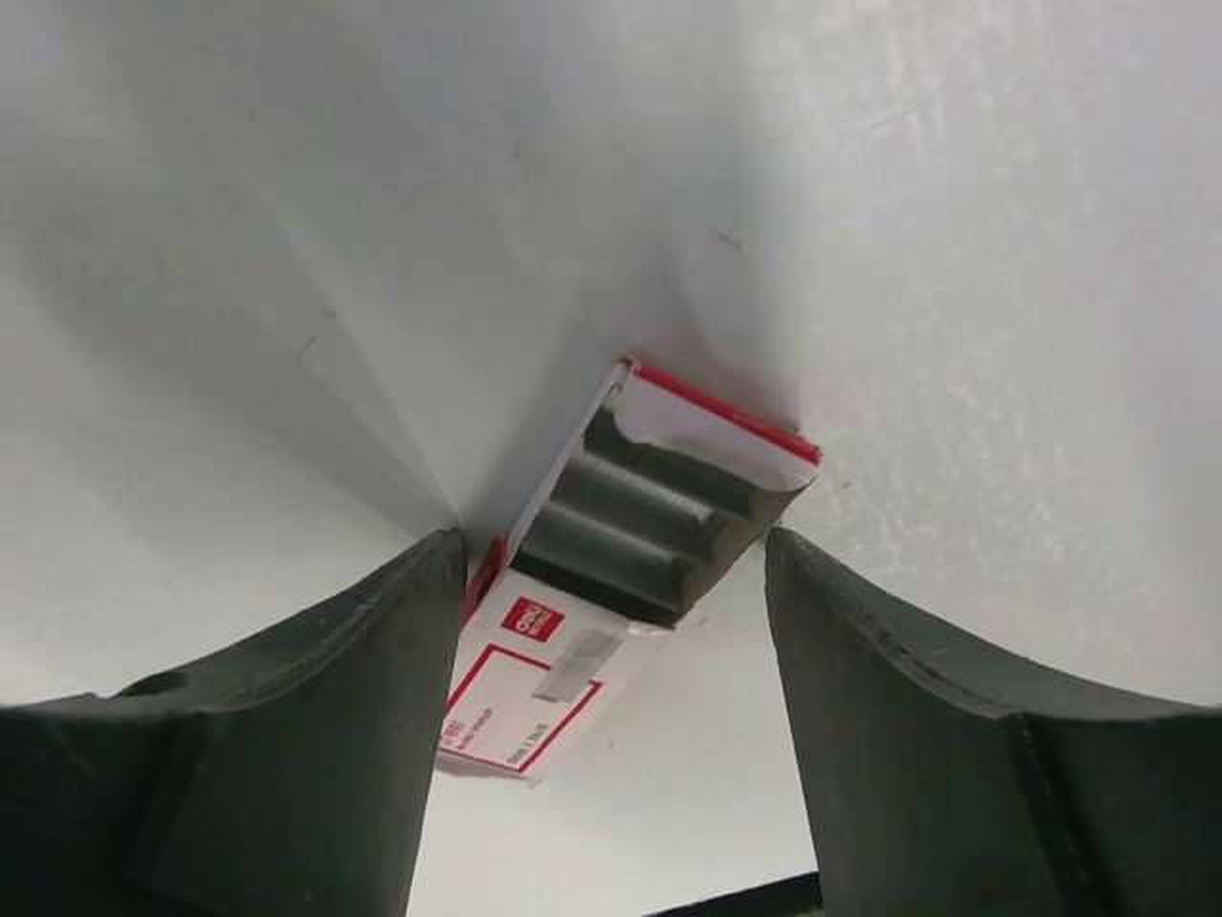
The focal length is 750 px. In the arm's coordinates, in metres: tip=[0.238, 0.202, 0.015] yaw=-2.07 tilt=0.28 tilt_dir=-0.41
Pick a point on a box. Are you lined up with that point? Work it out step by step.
Box: at (669, 478)
Where the gripper would land: (613, 548)
Offset right in the image ≈ 0.010 m
Offset up in the image ≈ 0.024 m
Image right, in the arm's axes = (cos(yaw), sin(yaw)) = (cos(-2.07), sin(-2.07)) = (-0.479, -0.878)
Image up, in the arm's axes = (-sin(yaw), cos(yaw)) = (0.878, -0.479)
Move = offset right × image right + offset up × image up = 0.010 × (-0.479, -0.878) + 0.024 × (0.878, -0.479) = (0.016, -0.020) m
Target = tip + move = (0.238, 0.202) + (0.016, -0.020) = (0.254, 0.182) m
Length of the move = √(0.016² + (-0.020)²) = 0.026 m
Lined up (within 0.02 m)? 0.026 ≥ 0.02, so no
